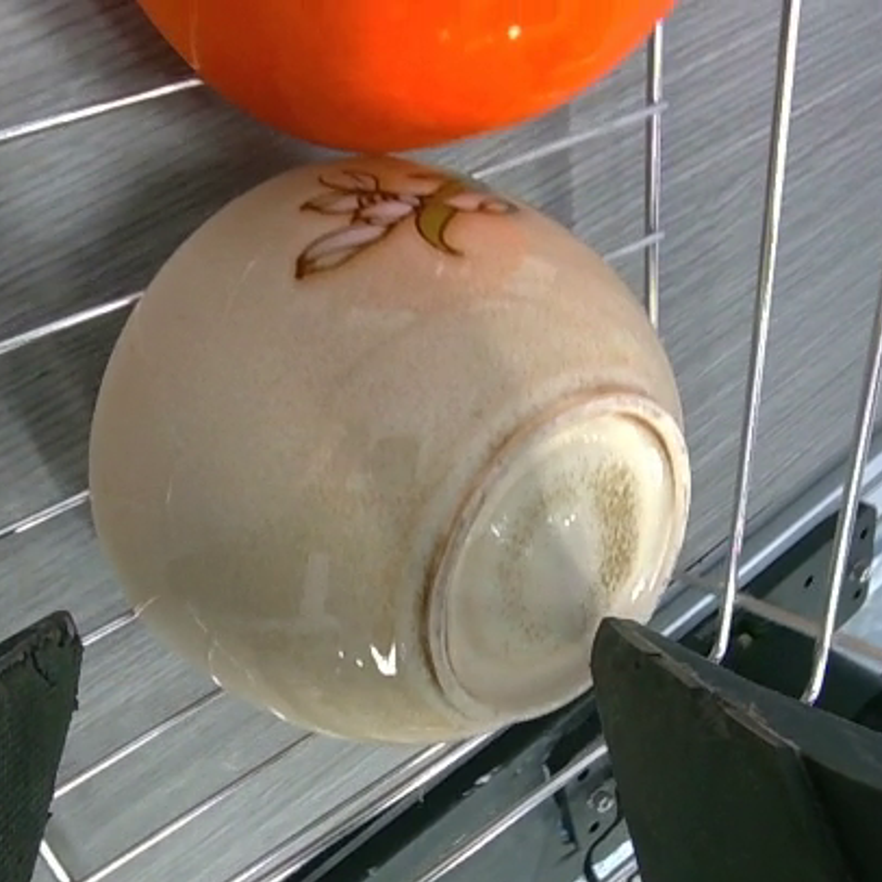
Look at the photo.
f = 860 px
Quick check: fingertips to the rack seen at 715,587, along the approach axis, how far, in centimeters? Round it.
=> 11 centimetres.
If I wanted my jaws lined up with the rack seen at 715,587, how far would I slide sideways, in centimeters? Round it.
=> 14 centimetres right.
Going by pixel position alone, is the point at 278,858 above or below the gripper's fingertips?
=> Below.
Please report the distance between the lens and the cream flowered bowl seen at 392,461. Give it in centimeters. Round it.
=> 12 centimetres.
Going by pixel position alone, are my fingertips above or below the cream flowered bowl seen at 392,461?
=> Below.
